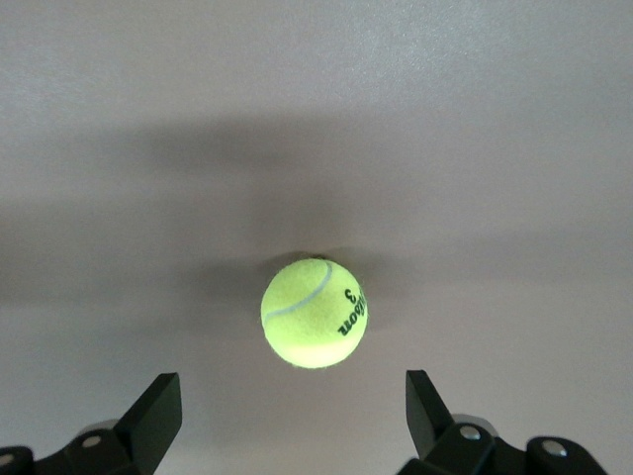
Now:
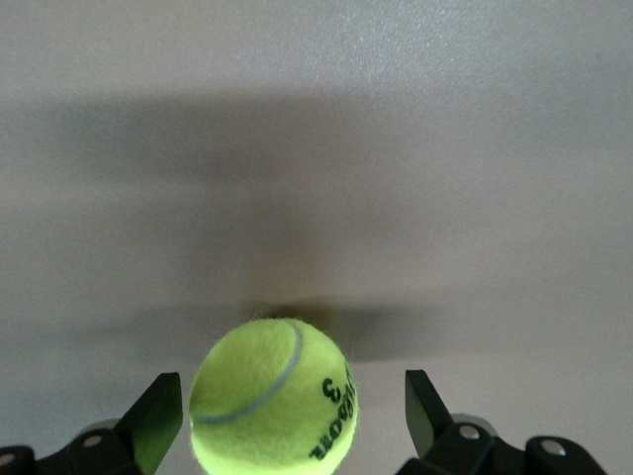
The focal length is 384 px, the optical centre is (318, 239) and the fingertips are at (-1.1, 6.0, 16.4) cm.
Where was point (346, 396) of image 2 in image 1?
[359, 302]
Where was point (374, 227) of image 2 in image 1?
[384, 199]
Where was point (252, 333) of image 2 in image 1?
[300, 265]
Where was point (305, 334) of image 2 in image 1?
[333, 265]
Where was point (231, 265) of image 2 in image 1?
[282, 227]
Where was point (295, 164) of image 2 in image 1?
[326, 160]
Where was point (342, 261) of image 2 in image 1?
[358, 223]
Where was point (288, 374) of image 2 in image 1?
[324, 284]
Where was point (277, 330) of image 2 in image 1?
[315, 262]
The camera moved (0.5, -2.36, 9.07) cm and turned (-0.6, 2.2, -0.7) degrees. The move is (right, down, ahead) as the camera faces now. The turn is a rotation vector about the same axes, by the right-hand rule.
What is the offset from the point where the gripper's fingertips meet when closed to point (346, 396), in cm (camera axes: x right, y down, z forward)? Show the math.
In image 1: (359, 302)
Lens distortion: small
Without the rotation = (359, 302) rotated by (0.6, -2.2, 0.7) degrees = (343, 298)
Disparity in y = 298 - 396 = -98 px
Pixels from centre = 298 - 239 = 59 px
Depth = (focal length * move down - pixels from centre * move ahead) / disparity = (384 * (-2.36) - 59 * 9.07) / (-98) = (-906.24 - 535.13) / (-98) = -1441.37 / (-98) = 14.7 cm
Right of the camera = (x - centre x) * depth / focal length = (346 - 318) * 14.7 / 384 = 1.1 cm
Down from the camera = (y - centre y) * depth / focal length = (396 - 239) * 14.7 / 384 = 6.0 cm
Offset = (right, down, depth) - fingertips = (1.1, 6.0, 14.7) - (-1.1, 6.0, 16.4) = (2.2, 0.0, -1.7) cm
If I closed now, would that point be between the fingertips? maybe
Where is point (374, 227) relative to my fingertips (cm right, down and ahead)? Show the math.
In image 1: (384, 199)
Lens distortion: small
Without the rotation = (384, 199) rotated by (0.6, -2.2, 0.7) degrees = (369, 196)
Disparity in y = 196 - 227 = -31 px
Pixels from centre = 196 - 239 = -43 px
Depth = (focal length * move down - pixels from centre * move ahead) / disparity = (384 * (-2.36) - (-43) * 9.07) / (-31) = (-906.24 - (-390.01)) / (-31) = -516.23 / (-31) = 16.7 cm
Right of the camera = (x - centre x) * depth / focal length = (374 - 318) * 16.7 / 384 = 2.4 cm
Down from the camera = (y - centre y) * depth / focal length = (227 - 239) * 16.7 / 384 = -0.5 cm
Offset = (right, down, depth) - fingertips = (2.4, -0.5, 16.7) - (-1.1, 6.0, 16.4) = (3.5, -6.5, 0.3) cm
If I closed now, would that point be between the fingertips? no
